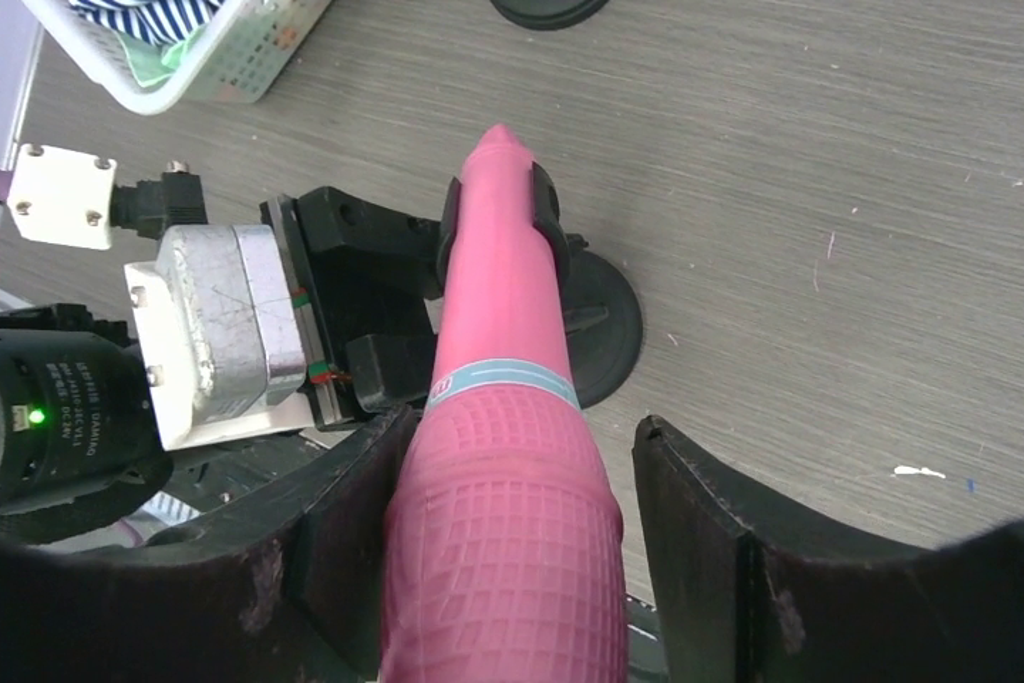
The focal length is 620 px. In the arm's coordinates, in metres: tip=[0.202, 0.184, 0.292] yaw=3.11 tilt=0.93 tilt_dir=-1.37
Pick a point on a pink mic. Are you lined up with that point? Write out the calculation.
Pink mic: pixel (505, 576)
Where the gripper would land if lowered straight down: (652, 385)
Offset right in the picture ≈ 0.016 m (measured in the arm's xy plane; from this camera angle, the point appears left of the landing spot)
Offset up in the picture ≈ -0.018 m
Picture right, in the arm's axes = (cos(yaw), sin(yaw)) = (cos(3.11), sin(3.11)) = (-1.000, 0.032)
Picture up, in the arm's axes = (-sin(yaw), cos(yaw)) = (-0.032, -1.000)
Move = offset right × picture right + offset up × picture up = 0.016 × (-1.000, 0.032) + (-0.018) × (-0.032, -1.000) = (-0.015, 0.019) m
Goal = tip + move = (0.202, 0.184) + (-0.015, 0.019) = (0.187, 0.203) m
Length of the move = √((-0.015)² + 0.019²) = 0.024 m
Lined up (within 0.02 m)? 0.024 ≥ 0.02, so no
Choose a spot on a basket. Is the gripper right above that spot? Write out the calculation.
Basket: pixel (242, 50)
Where the gripper would land if lowered straight down: (652, 385)
Offset right in the picture ≈ -0.278 m
Offset up in the picture ≈ 0.237 m
Picture right, in the arm's axes = (cos(yaw), sin(yaw)) = (cos(3.11), sin(3.11)) = (-1.000, 0.032)
Picture up, in the arm's axes = (-sin(yaw), cos(yaw)) = (-0.032, -1.000)
Move = offset right × picture right + offset up × picture up = -0.278 × (-1.000, 0.032) + 0.237 × (-0.032, -1.000) = (0.270, -0.246) m
Goal = tip + move = (0.202, 0.184) + (0.270, -0.246) = (0.472, -0.062) m
Length of the move = √(0.270² + (-0.246)²) = 0.365 m
Lined up (within 0.02 m)? 0.365 ≥ 0.02, so no
